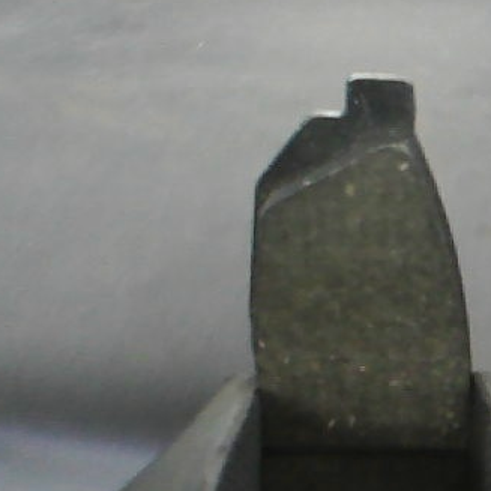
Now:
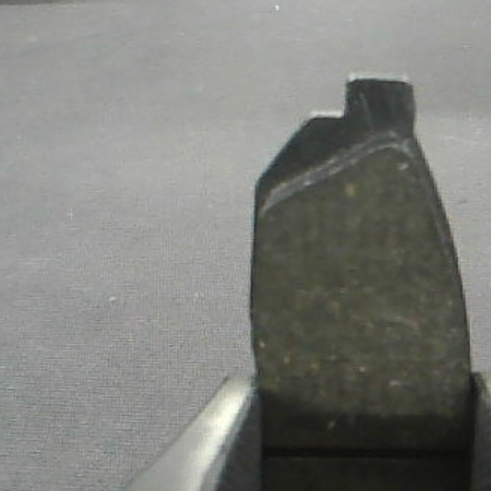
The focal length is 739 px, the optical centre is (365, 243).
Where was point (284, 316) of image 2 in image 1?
moved
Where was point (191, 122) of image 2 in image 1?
[339, 3]
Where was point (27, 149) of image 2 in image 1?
[220, 17]
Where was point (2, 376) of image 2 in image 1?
[237, 131]
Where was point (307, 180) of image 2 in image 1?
moved
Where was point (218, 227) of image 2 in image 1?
[369, 61]
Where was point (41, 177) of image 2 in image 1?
[235, 33]
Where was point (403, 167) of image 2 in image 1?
moved
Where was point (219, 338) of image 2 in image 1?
hidden
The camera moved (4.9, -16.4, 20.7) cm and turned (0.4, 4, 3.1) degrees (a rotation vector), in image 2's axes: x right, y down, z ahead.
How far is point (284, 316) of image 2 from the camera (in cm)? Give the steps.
Same point in image 1: it moved, so can't triangulate
Estimated depth: about 12.6 cm
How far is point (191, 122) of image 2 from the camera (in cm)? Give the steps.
Same point in image 1: (339, 3)
Lens distortion: small
Corrected for the turn = (339, 3) rotated by (-0.4, -4, -3.1) degrees = (274, 11)
Shift in y = 11 - 122 = -111 px
Pixels from centre = 11 - 243 = -232 px
Depth = (focal length * move down - pixels from centre * move ahead) / shift = (739 * (-16.4) - (-232) * 20.7) / (-111) = (-12119.6 - (-4802.4)) / (-111) = -7317.2 / (-111) = 65.9 cm
